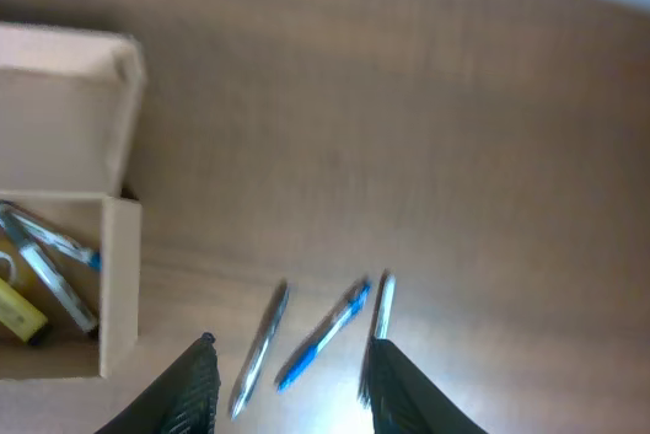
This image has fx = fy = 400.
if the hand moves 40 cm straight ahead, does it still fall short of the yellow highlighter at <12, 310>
No.
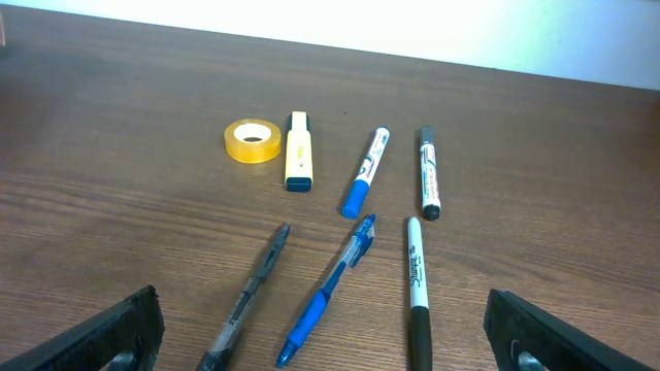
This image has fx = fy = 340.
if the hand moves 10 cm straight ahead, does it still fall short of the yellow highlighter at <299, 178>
Yes.
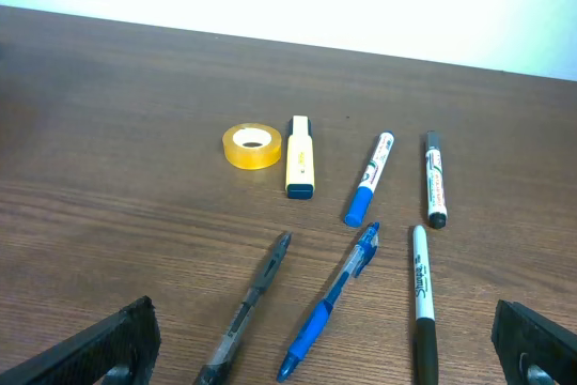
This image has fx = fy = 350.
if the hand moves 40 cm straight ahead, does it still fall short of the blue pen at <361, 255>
No.
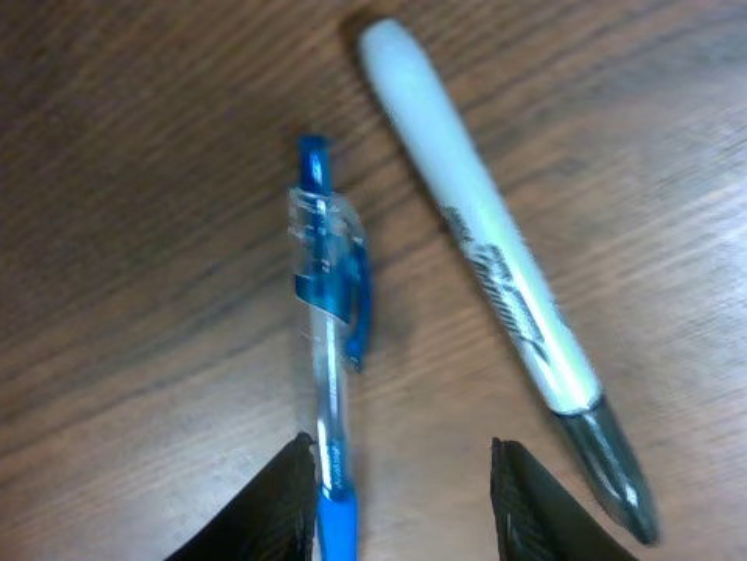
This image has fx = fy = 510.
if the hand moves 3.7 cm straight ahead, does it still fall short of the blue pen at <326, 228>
No.
